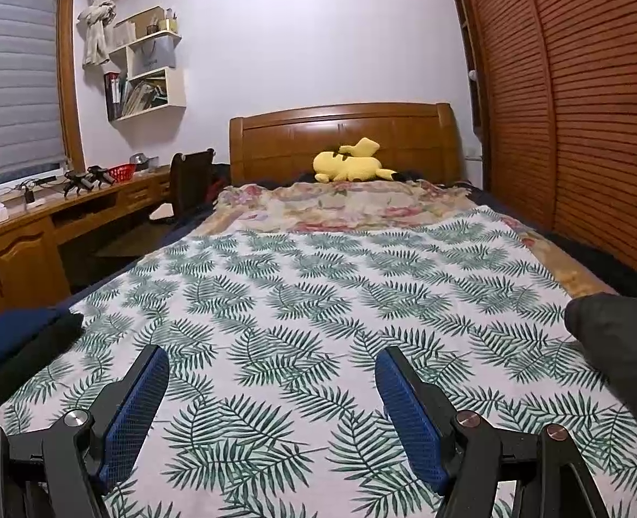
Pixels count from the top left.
- Distance of the spot at (213, 149) from the lens?
- 6.9ft.
- Between the spot at (15, 282) and the spot at (451, 25), how much farther out is the latter?
- 2.4ft.
- In this picture, how far from the camera is the spot at (271, 134)?
- 6.6ft.
- what is distance of the spot at (129, 198) to the camera
- 5.8ft.
- I need the actual distance from the spot at (296, 97) to the spot at (213, 189), not the on-screen one.
- 2.7ft.
- Are the camera and the spot at (213, 189) separated by more than 14ft? Yes or no?
- No.
- Determine the distance from the spot at (213, 149) to the spot at (271, 134).
- 1.4ft.
